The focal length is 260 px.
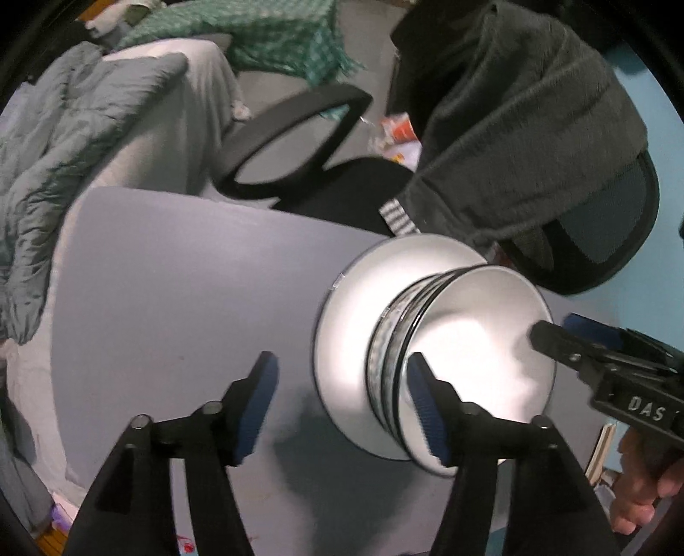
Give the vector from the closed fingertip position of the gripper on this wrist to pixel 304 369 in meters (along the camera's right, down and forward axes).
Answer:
(-0.029, 0.030, 0.071)

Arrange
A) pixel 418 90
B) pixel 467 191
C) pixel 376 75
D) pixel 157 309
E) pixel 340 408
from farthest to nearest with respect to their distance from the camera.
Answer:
pixel 376 75
pixel 467 191
pixel 418 90
pixel 157 309
pixel 340 408

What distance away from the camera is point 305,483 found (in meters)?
0.189

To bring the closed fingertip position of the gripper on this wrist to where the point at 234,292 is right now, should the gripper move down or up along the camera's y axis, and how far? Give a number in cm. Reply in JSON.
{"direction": "up", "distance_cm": 3.2}

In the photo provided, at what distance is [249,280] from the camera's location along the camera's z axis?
0.201 metres

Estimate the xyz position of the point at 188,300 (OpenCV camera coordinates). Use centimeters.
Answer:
(-12.5, 0.9, 18.9)

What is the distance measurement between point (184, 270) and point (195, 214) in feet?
0.162

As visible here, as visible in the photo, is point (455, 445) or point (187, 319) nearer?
point (455, 445)

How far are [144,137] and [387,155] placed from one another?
757 millimetres

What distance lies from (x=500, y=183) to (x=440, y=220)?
5.53 inches

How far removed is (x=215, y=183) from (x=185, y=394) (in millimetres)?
245

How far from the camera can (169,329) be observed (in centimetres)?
18.3

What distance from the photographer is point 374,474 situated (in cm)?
20.1

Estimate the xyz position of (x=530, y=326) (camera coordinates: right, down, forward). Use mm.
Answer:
(109, 22, 121)

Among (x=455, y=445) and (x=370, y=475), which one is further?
(x=370, y=475)

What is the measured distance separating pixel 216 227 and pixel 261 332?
0.096 meters

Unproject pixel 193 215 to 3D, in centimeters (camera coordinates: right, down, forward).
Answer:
(-12.8, -6.3, 19.6)

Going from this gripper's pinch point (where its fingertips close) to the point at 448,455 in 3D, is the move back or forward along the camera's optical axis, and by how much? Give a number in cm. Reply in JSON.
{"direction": "back", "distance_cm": 6.8}

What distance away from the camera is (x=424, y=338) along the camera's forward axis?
0.148 m

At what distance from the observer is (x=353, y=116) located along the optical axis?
382 millimetres

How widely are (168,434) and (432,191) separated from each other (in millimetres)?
499

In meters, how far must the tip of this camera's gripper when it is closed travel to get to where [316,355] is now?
0.039

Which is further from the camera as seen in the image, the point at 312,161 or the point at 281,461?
the point at 312,161

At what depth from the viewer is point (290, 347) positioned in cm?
20.1

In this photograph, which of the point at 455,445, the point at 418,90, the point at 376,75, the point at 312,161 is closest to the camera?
the point at 455,445

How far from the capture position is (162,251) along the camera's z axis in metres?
0.188

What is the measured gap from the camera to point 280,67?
0.890 metres
